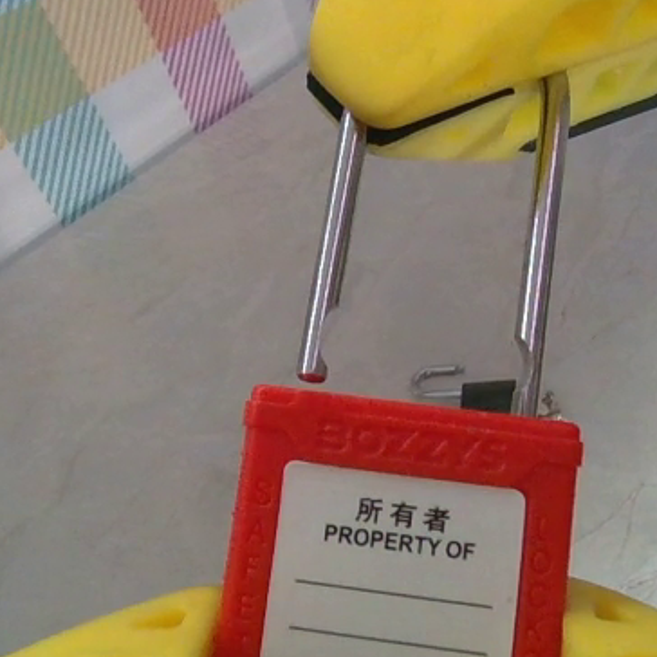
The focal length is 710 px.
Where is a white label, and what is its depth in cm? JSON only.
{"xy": [392, 600], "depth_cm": 7.4}
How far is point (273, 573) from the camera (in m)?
0.07
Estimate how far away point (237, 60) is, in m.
0.76
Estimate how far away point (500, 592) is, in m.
0.07
